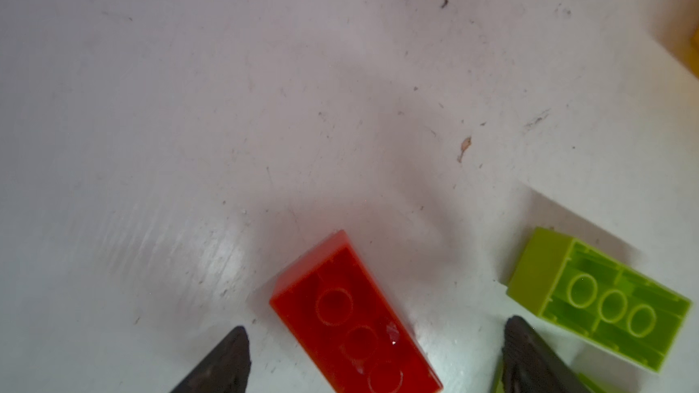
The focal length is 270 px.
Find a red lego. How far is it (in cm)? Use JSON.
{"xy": [330, 304], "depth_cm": 9.6}
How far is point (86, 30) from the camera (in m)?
0.095
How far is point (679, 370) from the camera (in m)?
0.145
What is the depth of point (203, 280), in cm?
10.8
